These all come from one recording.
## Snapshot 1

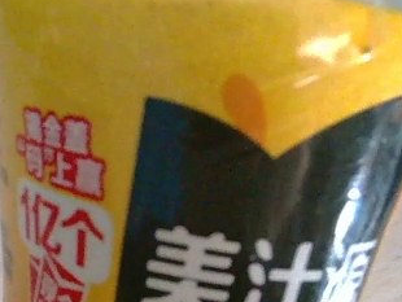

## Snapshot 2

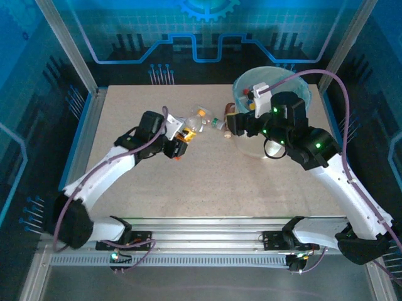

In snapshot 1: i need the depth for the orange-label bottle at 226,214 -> About 5.2 cm.
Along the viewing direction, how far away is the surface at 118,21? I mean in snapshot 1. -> Roughly 5.1 cm.
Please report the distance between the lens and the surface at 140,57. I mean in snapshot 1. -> I'd say 5.1 cm.
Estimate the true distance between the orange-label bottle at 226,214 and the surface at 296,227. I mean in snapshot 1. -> Straight line: 0.8 cm.
